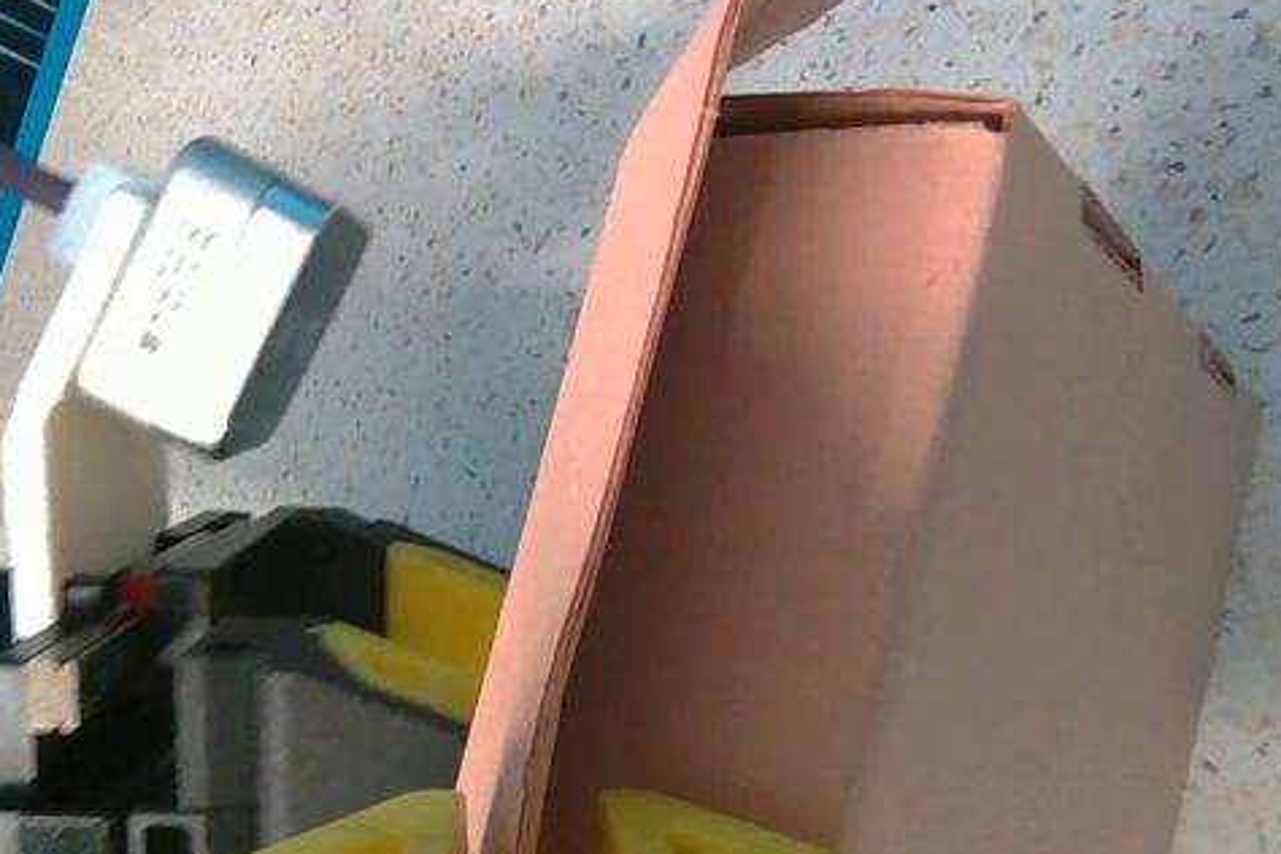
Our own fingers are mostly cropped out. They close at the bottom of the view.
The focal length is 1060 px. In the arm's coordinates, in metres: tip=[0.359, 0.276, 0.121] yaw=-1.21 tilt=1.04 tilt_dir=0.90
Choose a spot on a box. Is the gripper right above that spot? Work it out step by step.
Box: at (874, 560)
Going straight down, the gripper lands at: (541, 844)
Gap right in the image ≈ 0.031 m
Gap up in the image ≈ 0.022 m
Image right, in the arm's axes = (cos(yaw), sin(yaw)) = (cos(-1.21), sin(-1.21)) = (0.353, -0.936)
Image up, in the arm's axes = (-sin(yaw), cos(yaw)) = (0.936, 0.353)
Move = gap right × image right + gap up × image up = 0.031 × (0.353, -0.936) + 0.022 × (0.936, 0.353) = (0.032, -0.021) m
New position = tip + move = (0.359, 0.276) + (0.032, -0.021) = (0.391, 0.255) m
Length of the move = √(0.032² + (-0.021)²) = 0.038 m
Lined up (within 0.02 m)? 0.038 ≥ 0.02, so no
